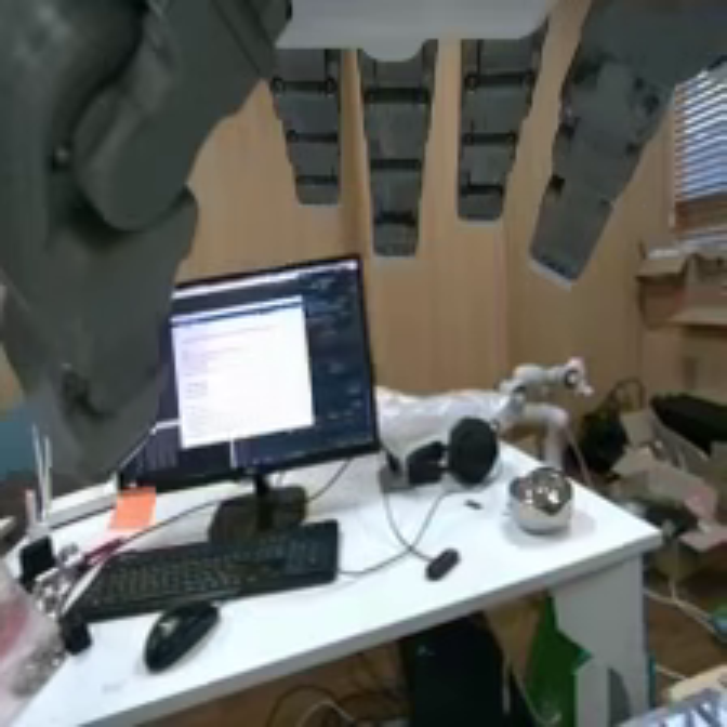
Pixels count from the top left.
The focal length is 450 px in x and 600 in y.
Moving the flat screen so it sits at the round-backed mouse: farther from the camera, or closer to the camera?
Closer

Moving the round-backed mouse toward the flat screen: up or down, as seen in the picture?
Up

Is the round-backed mouse less than 3 centimetres in width? Return a boolean.
False

Toward which side of the image, left or right, must the black keyboard at pixel (212, 569) move to be horizontally centred?
Right

